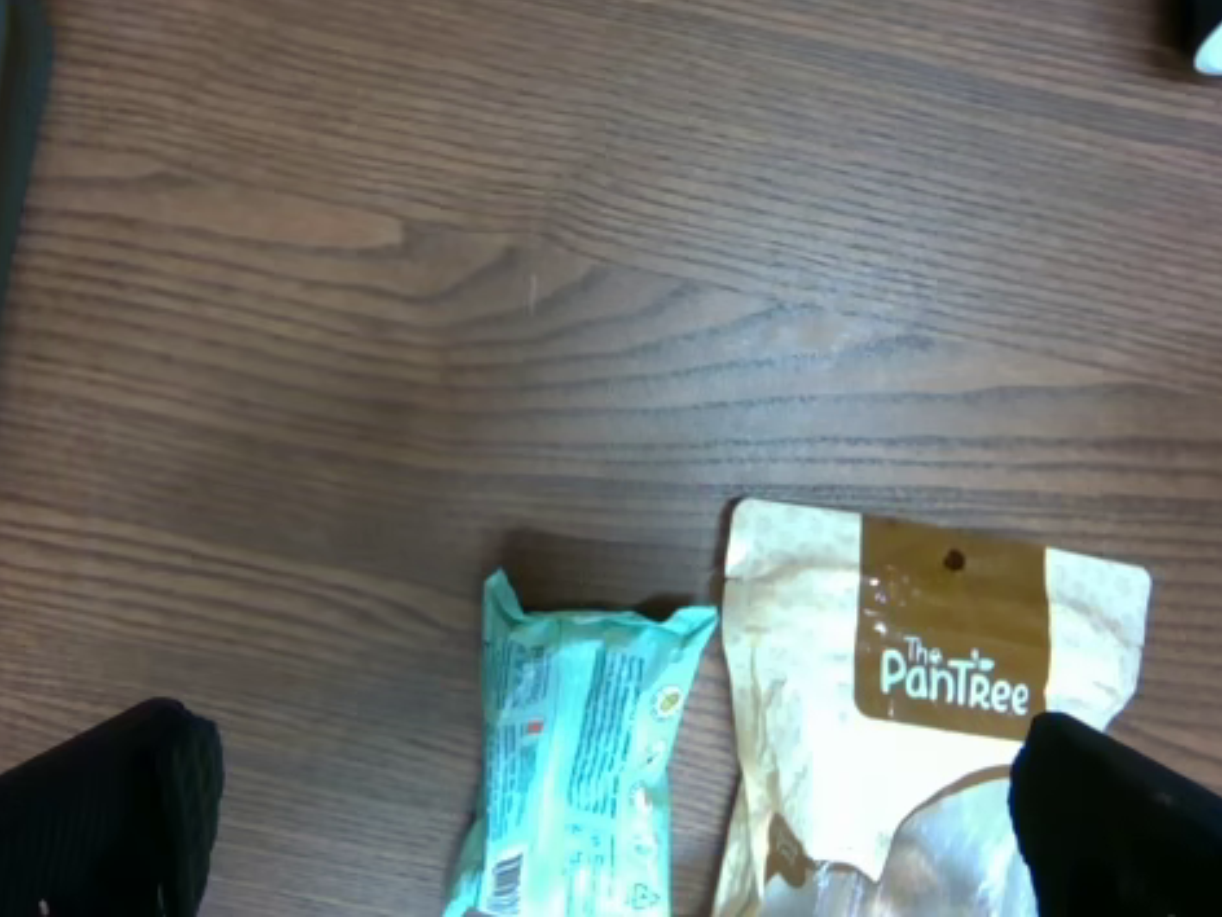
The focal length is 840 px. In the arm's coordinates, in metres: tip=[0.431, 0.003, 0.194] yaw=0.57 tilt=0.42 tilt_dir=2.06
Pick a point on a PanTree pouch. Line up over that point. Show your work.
PanTree pouch: pixel (912, 633)
Where the gripper would land: (586, 527)
Offset right in the picture ≈ 0.106 m
Offset up in the picture ≈ -0.031 m
Picture right, in the arm's axes = (cos(yaw), sin(yaw)) = (cos(0.57), sin(0.57)) = (0.842, 0.540)
Picture up, in the arm's axes = (-sin(yaw), cos(yaw)) = (-0.540, 0.842)
Move = offset right × picture right + offset up × picture up = 0.106 × (0.842, 0.540) + (-0.031) × (-0.540, 0.842) = (0.106, 0.031) m
New position = tip + move = (0.431, 0.003) + (0.106, 0.031) = (0.537, 0.034) m
Distance to move = √(0.106² + 0.031²) = 0.110 m
Lined up before the move (within 0.02 m)? 0.110 ≥ 0.02, so no
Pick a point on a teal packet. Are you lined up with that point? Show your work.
Teal packet: pixel (586, 672)
Where the gripper would land: (586, 527)
Offset right in the picture ≈ 0.000 m
Offset up in the picture ≈ -0.042 m
Picture right, in the arm's axes = (cos(yaw), sin(yaw)) = (cos(0.57), sin(0.57)) = (0.842, 0.540)
Picture up, in the arm's axes = (-sin(yaw), cos(yaw)) = (-0.540, 0.842)
Move = offset right × picture right + offset up × picture up = 0.000 × (0.842, 0.540) + (-0.042) × (-0.540, 0.842) = (0.023, -0.035) m
New position = tip + move = (0.431, 0.003) + (0.023, -0.035) = (0.454, -0.032) m
Distance to move = √(0.023² + (-0.035)²) = 0.042 m
Lined up (within 0.02 m)? 0.042 ≥ 0.02, so no
